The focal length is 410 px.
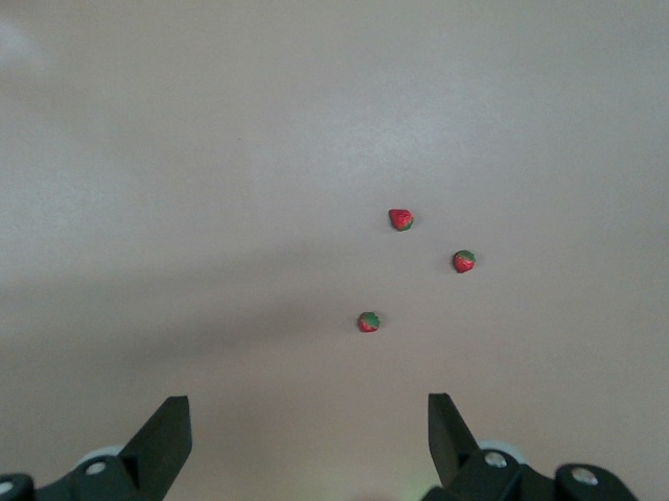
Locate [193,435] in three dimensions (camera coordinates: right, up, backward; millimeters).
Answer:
(-249, -320, -698)

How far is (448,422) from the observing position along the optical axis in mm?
124

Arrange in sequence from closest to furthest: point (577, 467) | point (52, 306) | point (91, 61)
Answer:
point (577, 467) < point (91, 61) < point (52, 306)

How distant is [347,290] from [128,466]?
1.816ft

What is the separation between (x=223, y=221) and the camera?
0.640 meters

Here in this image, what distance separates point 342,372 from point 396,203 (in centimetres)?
29.6

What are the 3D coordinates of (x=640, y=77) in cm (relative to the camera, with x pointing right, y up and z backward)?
(45.7, 26.3, -60.4)

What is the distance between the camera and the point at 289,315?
666 mm

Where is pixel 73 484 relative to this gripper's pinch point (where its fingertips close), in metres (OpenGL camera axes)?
(-0.054, 0.002, 0.065)

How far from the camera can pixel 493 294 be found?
0.663 metres

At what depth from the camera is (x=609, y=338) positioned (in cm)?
67.6

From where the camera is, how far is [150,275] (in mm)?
653

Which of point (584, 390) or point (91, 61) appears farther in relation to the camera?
point (584, 390)

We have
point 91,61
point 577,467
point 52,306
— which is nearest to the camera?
point 577,467

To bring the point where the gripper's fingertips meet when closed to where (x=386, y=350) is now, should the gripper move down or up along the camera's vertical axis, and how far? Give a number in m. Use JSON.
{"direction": "down", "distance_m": 0.105}

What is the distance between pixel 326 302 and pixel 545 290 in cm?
36.0

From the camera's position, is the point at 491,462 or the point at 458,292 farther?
the point at 458,292

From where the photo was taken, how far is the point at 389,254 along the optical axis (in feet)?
2.138

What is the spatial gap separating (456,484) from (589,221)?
670mm

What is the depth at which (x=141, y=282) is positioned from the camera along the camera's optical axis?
655mm

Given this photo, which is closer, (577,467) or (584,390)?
(577,467)

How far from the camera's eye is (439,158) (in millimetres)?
627

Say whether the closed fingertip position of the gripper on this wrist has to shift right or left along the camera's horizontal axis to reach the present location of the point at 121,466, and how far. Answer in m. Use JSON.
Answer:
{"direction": "left", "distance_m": 0.046}

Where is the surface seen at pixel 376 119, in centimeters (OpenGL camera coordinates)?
(6.0, 20.3, -61.6)

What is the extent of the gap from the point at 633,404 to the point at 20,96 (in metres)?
1.117

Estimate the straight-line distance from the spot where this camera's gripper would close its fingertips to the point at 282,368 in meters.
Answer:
0.541

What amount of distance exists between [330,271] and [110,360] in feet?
1.321
